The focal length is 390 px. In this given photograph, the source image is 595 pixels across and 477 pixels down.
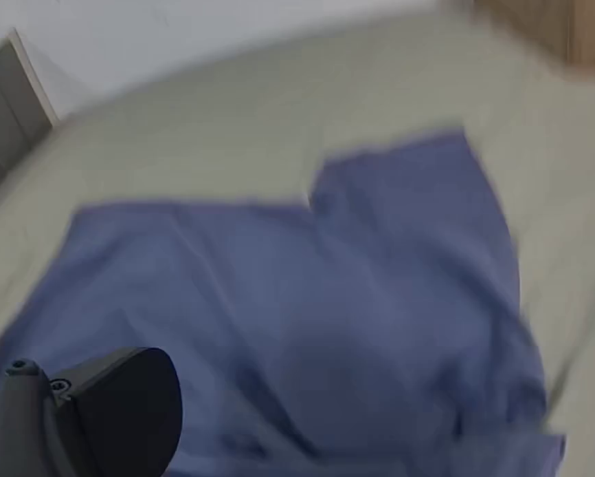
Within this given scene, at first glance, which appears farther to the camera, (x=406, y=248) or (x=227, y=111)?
(x=227, y=111)

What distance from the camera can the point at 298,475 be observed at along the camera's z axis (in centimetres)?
24.4

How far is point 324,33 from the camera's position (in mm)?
977

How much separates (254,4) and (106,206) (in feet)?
2.451

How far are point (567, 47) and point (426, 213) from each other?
403mm

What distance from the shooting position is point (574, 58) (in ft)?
1.468

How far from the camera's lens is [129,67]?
116.3 centimetres

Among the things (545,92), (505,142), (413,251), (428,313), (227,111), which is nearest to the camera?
(428,313)

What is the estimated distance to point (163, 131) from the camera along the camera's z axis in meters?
0.782

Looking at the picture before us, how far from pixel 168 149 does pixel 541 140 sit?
0.620m

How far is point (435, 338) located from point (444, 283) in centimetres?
5.0

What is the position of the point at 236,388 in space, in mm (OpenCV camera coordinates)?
(-54, 124, 313)

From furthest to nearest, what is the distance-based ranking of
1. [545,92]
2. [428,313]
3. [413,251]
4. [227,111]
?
[227,111] → [545,92] → [413,251] → [428,313]

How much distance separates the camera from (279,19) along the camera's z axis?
1017 mm

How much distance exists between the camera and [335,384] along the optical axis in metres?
0.286

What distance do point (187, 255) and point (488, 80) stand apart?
510mm

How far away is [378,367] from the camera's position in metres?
0.283

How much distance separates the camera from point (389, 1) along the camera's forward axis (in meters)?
0.938

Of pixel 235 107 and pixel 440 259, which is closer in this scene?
pixel 440 259

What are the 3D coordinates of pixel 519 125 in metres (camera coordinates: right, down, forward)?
(0.281, -0.139, 0.424)

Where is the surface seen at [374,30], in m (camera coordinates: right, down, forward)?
(0.178, -0.521, 0.872)

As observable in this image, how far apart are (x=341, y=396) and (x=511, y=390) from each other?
12.1 centimetres

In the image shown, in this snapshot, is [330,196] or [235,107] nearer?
[330,196]
